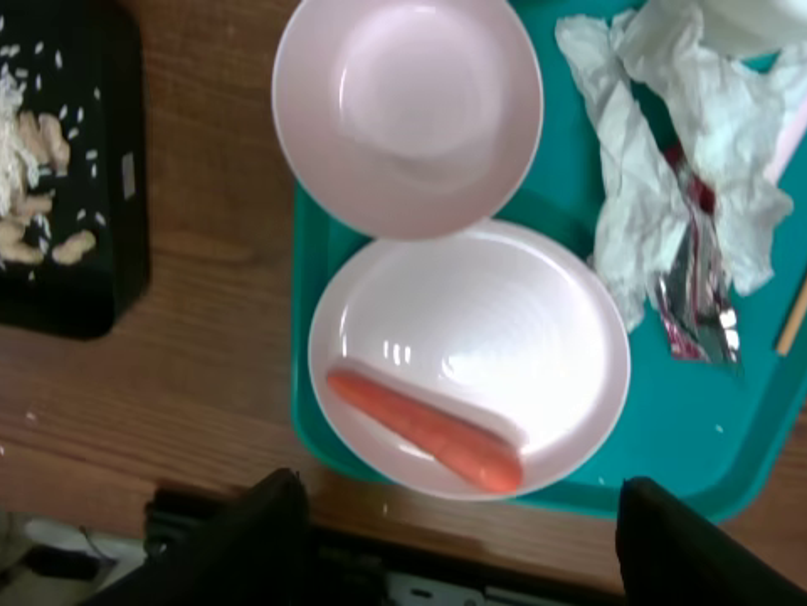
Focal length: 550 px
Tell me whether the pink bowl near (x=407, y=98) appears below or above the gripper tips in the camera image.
Above
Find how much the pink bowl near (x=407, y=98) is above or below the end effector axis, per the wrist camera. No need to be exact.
45 mm up
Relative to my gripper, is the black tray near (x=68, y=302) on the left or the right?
Left
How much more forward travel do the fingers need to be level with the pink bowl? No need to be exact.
219 mm
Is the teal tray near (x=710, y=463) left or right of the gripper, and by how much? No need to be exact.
162 mm right
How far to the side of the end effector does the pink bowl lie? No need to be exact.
28 mm left
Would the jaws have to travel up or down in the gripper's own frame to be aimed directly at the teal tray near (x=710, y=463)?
Down
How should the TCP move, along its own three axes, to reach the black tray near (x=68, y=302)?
241 mm left / 72 mm down / 225 mm forward
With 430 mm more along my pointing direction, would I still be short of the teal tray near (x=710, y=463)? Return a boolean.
False
